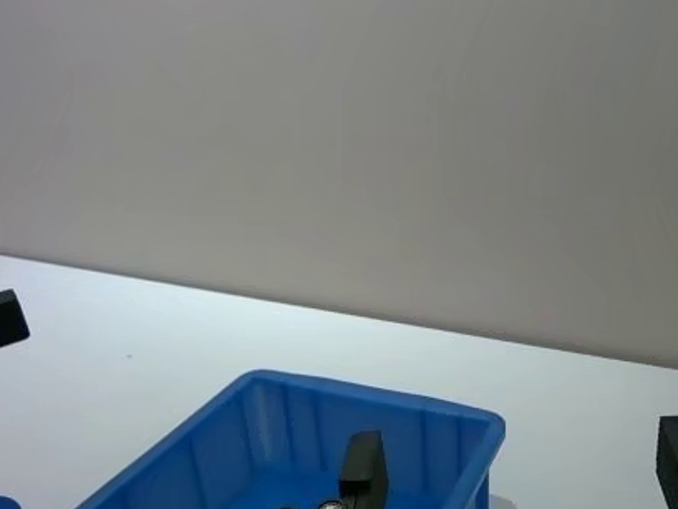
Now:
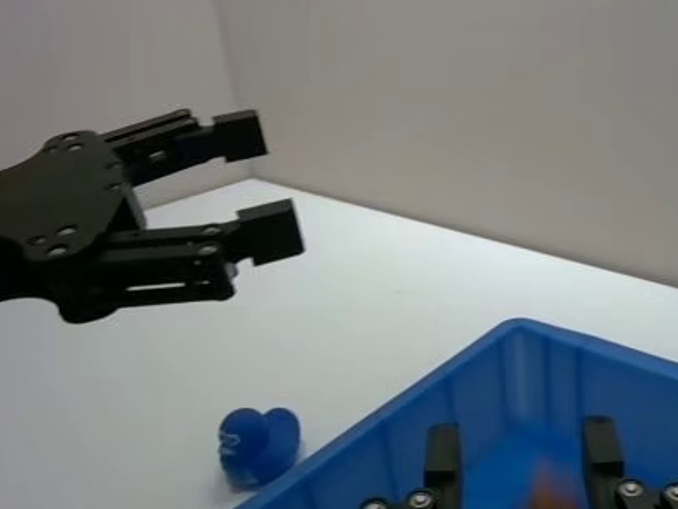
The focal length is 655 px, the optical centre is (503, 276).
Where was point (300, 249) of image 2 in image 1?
[26, 334]
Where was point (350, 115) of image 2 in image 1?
[54, 171]
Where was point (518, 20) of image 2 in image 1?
[237, 85]
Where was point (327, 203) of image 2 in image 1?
[30, 266]
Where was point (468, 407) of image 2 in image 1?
[212, 459]
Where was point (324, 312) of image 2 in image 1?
[38, 387]
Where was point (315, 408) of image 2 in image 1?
[38, 491]
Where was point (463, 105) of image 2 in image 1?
[186, 162]
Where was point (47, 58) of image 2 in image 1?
out of view
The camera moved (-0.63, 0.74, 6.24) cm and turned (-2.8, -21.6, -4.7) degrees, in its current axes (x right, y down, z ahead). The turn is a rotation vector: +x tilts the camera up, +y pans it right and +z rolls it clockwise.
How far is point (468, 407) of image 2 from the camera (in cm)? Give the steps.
In image 1: (212, 459)
Lens distortion: small
With the camera's turn undone = (212, 459) rotated by (2.8, 21.6, 4.7) degrees = (466, 398)
Parallax in y = 398 − 407 = -9 px, too small to triangulate
Depth ≈ 36.8 cm
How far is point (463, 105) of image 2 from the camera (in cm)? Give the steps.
In image 1: (186, 162)
Lens distortion: small
With the camera's turn undone = (186, 162) rotated by (2.8, 21.6, 4.7) degrees = (463, 127)
Parallax in y = 127 − 105 = 22 px
Pixels from centre = 127 − 276 = -149 px
Depth = (focal length × move down − pixels from centre × move ahead) ÷ parallax = (655 × 0.74 − (-149) × 6.24) ÷ 22 = (484.7 − (-929.76)) ÷ 22 = 1414.46 ÷ 22 = 64.3 cm
